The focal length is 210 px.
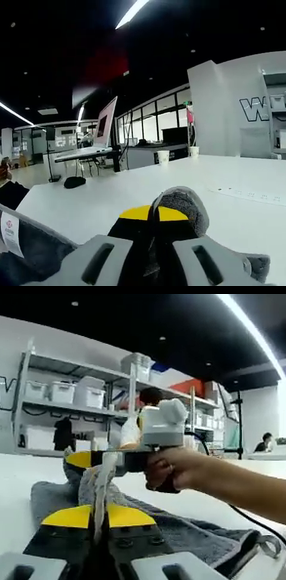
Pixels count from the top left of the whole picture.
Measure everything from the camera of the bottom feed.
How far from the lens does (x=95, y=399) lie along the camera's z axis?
8.165ft

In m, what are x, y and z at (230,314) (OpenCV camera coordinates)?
(1.498, -1.813, 2.621)

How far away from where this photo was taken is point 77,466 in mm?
294

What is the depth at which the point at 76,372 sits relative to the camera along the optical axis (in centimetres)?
267.9

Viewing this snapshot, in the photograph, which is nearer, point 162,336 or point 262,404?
point 162,336

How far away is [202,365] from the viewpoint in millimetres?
4351

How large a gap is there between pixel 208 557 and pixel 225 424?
214.16 inches

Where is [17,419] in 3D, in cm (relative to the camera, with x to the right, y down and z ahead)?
(-131.7, -16.5, 188.4)

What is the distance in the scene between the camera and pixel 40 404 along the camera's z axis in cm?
214.1

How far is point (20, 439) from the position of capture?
2243 millimetres

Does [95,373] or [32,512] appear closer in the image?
[32,512]

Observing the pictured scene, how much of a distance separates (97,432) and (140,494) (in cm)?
249.3

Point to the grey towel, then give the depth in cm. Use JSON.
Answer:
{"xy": [190, 533], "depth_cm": 24.8}

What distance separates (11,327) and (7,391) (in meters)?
0.992

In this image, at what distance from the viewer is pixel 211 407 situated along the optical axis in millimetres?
4861

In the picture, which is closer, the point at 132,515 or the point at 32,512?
the point at 132,515

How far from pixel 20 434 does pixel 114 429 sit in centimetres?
150.2

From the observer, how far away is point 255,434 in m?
5.228
